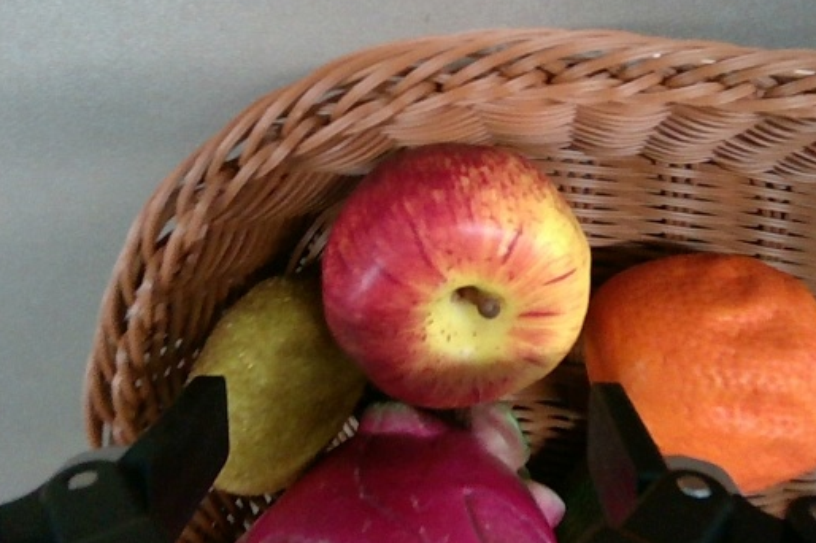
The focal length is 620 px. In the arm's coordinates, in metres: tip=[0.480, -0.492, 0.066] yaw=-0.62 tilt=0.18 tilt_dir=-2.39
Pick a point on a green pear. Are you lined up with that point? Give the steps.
Green pear: at (277, 385)
Where the gripper would land: (409, 414)
Gap right in the picture ≈ -0.038 m
Gap up in the picture ≈ 0.005 m
Picture right, in the arm's axes = (cos(yaw), sin(yaw)) = (cos(-0.62), sin(-0.62)) = (0.814, -0.581)
Picture up, in the arm's axes = (-sin(yaw), cos(yaw)) = (0.581, 0.814)
Move = gap right × picture right + gap up × picture up = -0.038 × (0.814, -0.581) + 0.005 × (0.581, 0.814) = (-0.028, 0.026) m
Target = tip + move = (0.480, -0.492) + (-0.028, 0.026) = (0.452, -0.466) m
Distance to move = √((-0.028)² + 0.026²) = 0.038 m
Lined up (within 0.02 m)? 0.038 ≥ 0.02, so no
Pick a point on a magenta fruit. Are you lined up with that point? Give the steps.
Magenta fruit: at (404, 505)
Where the gripper would land: (409, 414)
Gap right in the picture ≈ -0.001 m
Gap up in the picture ≈ -0.023 m
Picture right, in the arm's axes = (cos(yaw), sin(yaw)) = (cos(-0.62), sin(-0.62)) = (0.814, -0.581)
Picture up, in the arm's axes = (-sin(yaw), cos(yaw)) = (0.581, 0.814)
Move = gap right × picture right + gap up × picture up = -0.001 × (0.814, -0.581) + (-0.023) × (0.581, 0.814) = (-0.014, -0.018) m
Target = tip + move = (0.480, -0.492) + (-0.014, -0.018) = (0.466, -0.510) m
Distance to move = √((-0.014)² + (-0.018)²) = 0.023 m
Lined up (within 0.02 m)? 0.023 ≥ 0.02, so no
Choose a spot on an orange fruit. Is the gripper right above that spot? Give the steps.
Orange fruit: at (721, 369)
Where the gripper would land: (409, 414)
Gap right in the picture ≈ 0.083 m
Gap up in the picture ≈ 0.010 m
Picture right, in the arm's axes = (cos(yaw), sin(yaw)) = (cos(-0.62), sin(-0.62)) = (0.814, -0.581)
Picture up, in the arm's axes = (-sin(yaw), cos(yaw)) = (0.581, 0.814)
Move = gap right × picture right + gap up × picture up = 0.083 × (0.814, -0.581) + 0.010 × (0.581, 0.814) = (0.073, -0.040) m
Target = tip + move = (0.480, -0.492) + (0.073, -0.040) = (0.553, -0.532) m
Distance to move = √(0.073² + (-0.040)²) = 0.083 m
Lined up (within 0.02 m)? 0.083 ≥ 0.02, so no
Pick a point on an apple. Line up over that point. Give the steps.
Apple: at (456, 275)
Where the gripper would land: (409, 414)
Gap right in the picture ≈ 0.014 m
Gap up in the picture ≈ 0.043 m
Picture right, in the arm's axes = (cos(yaw), sin(yaw)) = (cos(-0.62), sin(-0.62)) = (0.814, -0.581)
Picture up, in the arm's axes = (-sin(yaw), cos(yaw)) = (0.581, 0.814)
Move = gap right × picture right + gap up × picture up = 0.014 × (0.814, -0.581) + 0.043 × (0.581, 0.814) = (0.036, 0.027) m
Target = tip + move = (0.480, -0.492) + (0.036, 0.027) = (0.516, -0.465) m
Distance to move = √(0.036² + 0.027²) = 0.045 m
Lined up before the move (within 0.02 m)? 0.045 ≥ 0.02, so no
